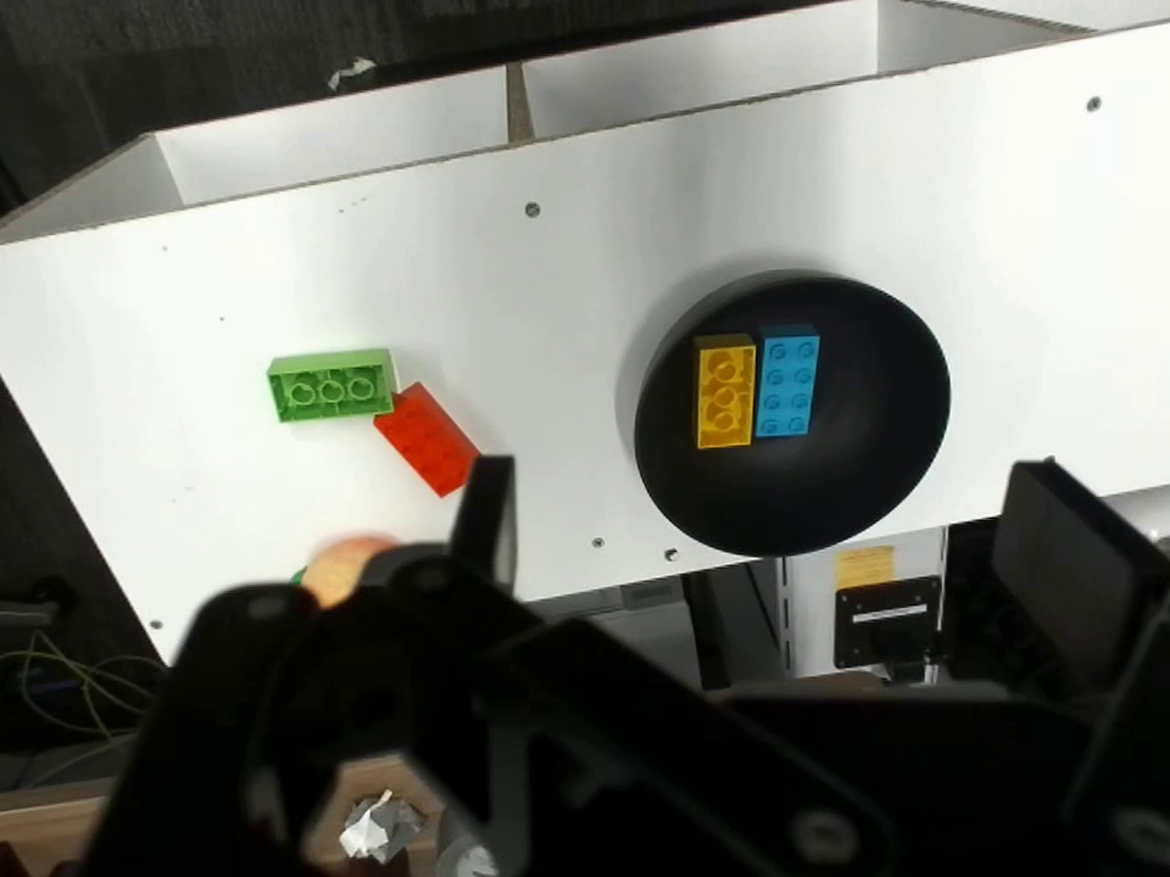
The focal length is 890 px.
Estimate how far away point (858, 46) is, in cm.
72.8
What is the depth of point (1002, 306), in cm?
52.2
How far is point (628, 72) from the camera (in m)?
0.727
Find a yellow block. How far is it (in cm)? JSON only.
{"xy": [725, 397], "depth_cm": 52.4}
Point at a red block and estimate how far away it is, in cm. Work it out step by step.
Pixel: (429, 442)
Edges: (406, 461), (452, 419)
Size in the image = sqrt((452 - 406)^2 + (461 - 419)^2) = 62 px
Physical size ≈ 3.6 cm
Depth = focal length * physical size / size in the image = 890 * 3.6 / 62 = 51.7 cm
